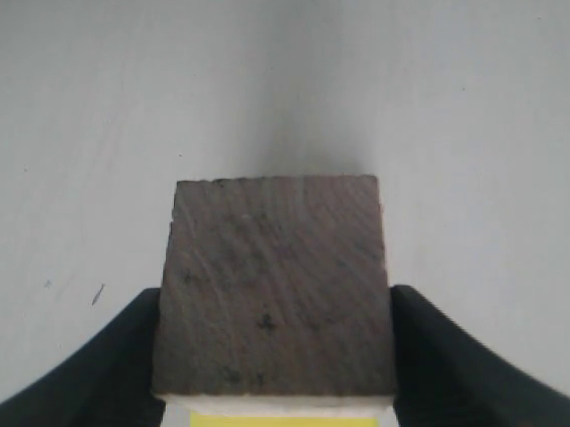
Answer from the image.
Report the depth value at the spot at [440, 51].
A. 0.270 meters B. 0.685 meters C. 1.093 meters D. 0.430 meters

D

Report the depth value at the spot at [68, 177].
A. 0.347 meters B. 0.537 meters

A

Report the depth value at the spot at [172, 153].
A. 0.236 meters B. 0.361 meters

B

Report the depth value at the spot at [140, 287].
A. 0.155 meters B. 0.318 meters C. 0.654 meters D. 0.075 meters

B

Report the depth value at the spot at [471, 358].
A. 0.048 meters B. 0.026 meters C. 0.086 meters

C

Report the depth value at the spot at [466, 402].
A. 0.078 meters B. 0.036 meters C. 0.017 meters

A

